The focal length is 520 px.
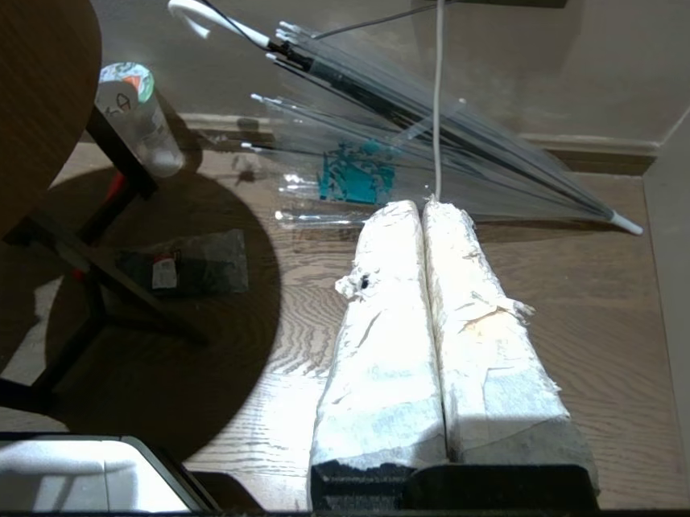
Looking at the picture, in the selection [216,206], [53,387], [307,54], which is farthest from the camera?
[216,206]

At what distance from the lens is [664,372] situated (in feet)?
2.417

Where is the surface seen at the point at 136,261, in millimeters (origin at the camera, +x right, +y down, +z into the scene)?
(-334, 5, 849)

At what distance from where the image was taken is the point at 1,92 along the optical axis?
0.317 meters

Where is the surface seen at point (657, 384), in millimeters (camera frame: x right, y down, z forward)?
(457, 185, 731)

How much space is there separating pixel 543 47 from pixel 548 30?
2.6 cm

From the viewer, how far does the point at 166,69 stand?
777 mm

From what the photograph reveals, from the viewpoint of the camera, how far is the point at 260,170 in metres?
0.920

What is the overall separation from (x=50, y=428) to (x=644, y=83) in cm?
96.1

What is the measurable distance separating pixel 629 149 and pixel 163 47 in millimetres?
737

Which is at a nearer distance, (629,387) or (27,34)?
(27,34)

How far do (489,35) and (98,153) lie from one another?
2.320 feet

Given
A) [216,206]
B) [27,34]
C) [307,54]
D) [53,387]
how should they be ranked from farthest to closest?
[216,206] > [53,387] > [307,54] > [27,34]

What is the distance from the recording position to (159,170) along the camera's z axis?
0.908 metres

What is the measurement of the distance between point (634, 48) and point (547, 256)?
328 millimetres

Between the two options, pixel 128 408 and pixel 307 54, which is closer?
pixel 307 54

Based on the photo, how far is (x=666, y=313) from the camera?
2.491ft

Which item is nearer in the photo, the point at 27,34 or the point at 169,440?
the point at 27,34

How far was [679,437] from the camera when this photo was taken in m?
0.698

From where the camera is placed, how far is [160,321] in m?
0.668

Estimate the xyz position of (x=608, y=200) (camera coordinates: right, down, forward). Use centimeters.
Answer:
(45.0, -9.9, 85.7)

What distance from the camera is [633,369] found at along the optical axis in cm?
74.3

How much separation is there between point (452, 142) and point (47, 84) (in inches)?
18.85
